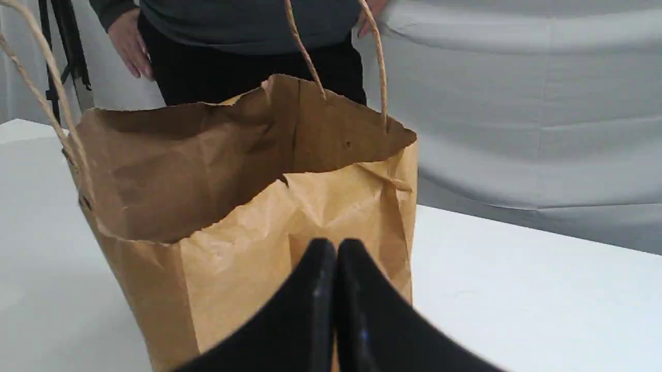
[request] Give me the range from the camera to the point at (388, 92).
[reply] 1219 mm.
[request] Which has the larger depth value, the point at (92, 219) or the point at (344, 282)?
[reply] The point at (92, 219).
[request] ok so the point at (422, 99) and the point at (199, 62), which one is further away from the camera in this shot
[reply] The point at (422, 99).
[request] I'd like the distance from the camera to the point at (532, 83).
[reply] 1053 mm.
[request] Is the point at (171, 211) less than 200 mm from the camera?
[reply] No.
